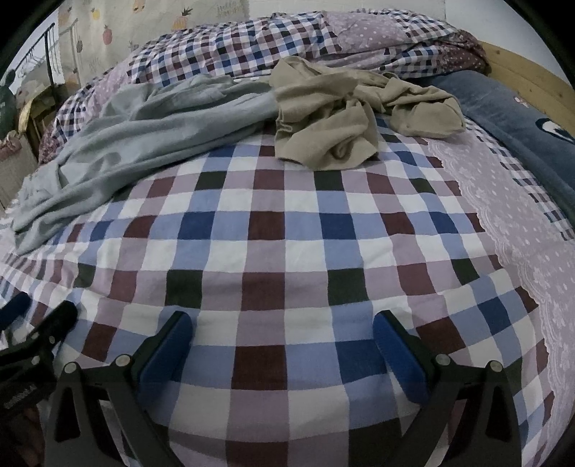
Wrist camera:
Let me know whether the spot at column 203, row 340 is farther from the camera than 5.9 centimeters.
Yes
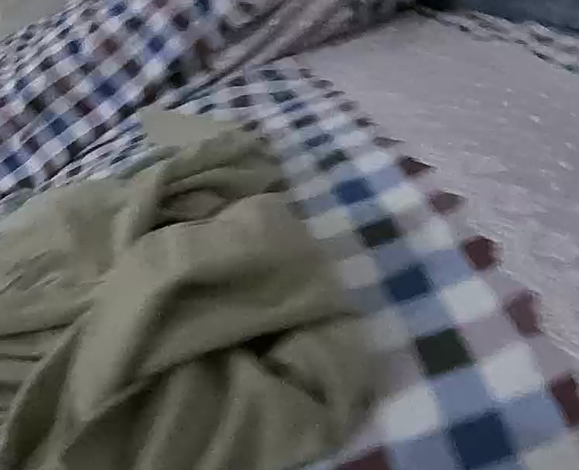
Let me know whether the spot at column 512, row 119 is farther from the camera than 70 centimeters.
No
